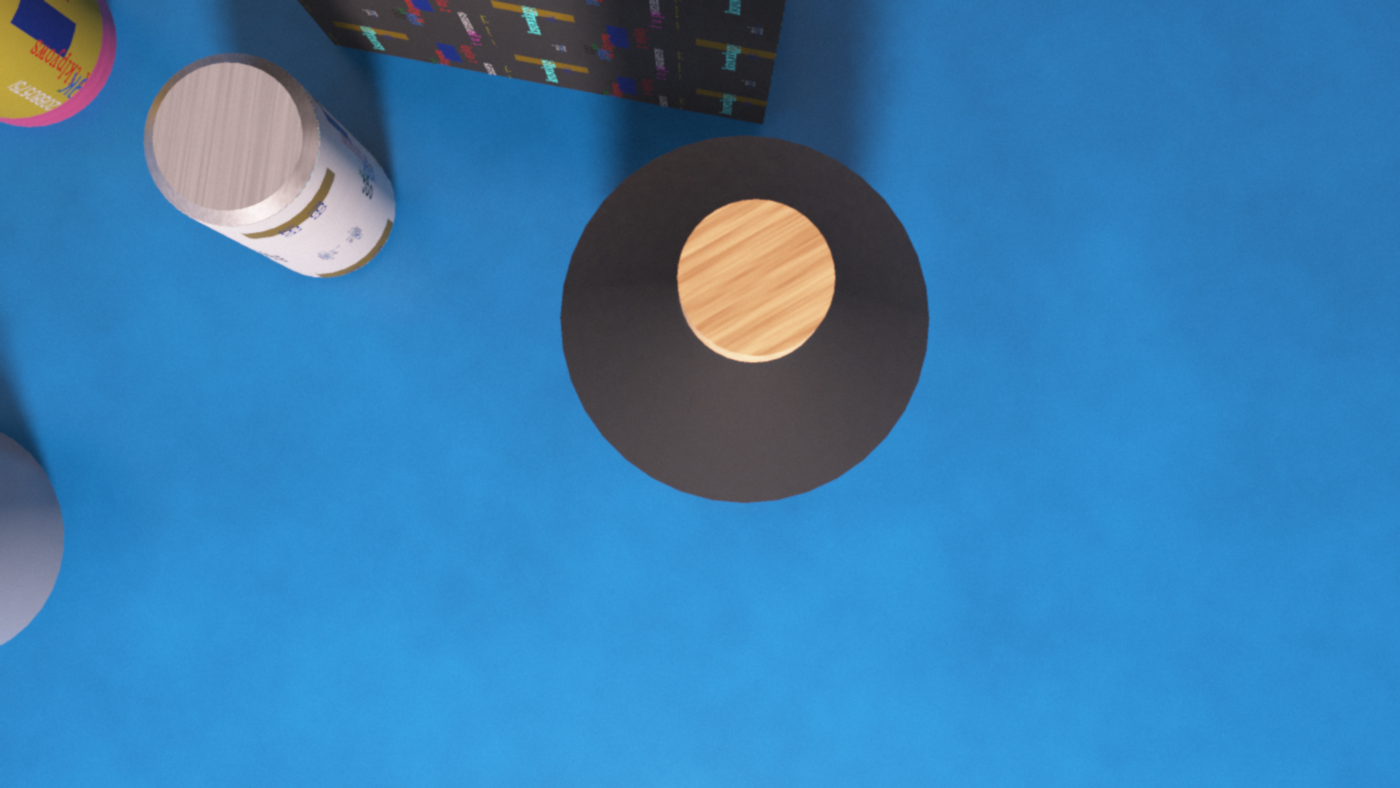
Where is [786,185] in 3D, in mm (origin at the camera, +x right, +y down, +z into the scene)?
(19, -46, 362)

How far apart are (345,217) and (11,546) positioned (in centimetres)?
16.6

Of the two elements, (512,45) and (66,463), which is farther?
(66,463)

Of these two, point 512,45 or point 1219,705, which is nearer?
point 512,45

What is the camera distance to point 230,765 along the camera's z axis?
616 millimetres

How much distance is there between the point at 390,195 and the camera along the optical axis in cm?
61.4

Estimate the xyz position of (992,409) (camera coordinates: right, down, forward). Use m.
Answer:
(0.111, 0.006, 0.623)

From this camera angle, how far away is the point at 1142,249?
0.626 meters

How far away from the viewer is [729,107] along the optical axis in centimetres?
61.0

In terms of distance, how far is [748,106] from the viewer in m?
0.603

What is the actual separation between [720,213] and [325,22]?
0.330 meters

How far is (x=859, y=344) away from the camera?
357 mm

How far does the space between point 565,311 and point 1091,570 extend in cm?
30.5

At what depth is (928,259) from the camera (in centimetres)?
62.6

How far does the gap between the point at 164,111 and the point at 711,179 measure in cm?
21.1

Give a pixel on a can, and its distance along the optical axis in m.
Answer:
(267, 166), 0.493 m

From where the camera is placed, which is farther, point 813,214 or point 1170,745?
point 1170,745

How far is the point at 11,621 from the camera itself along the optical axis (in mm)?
598
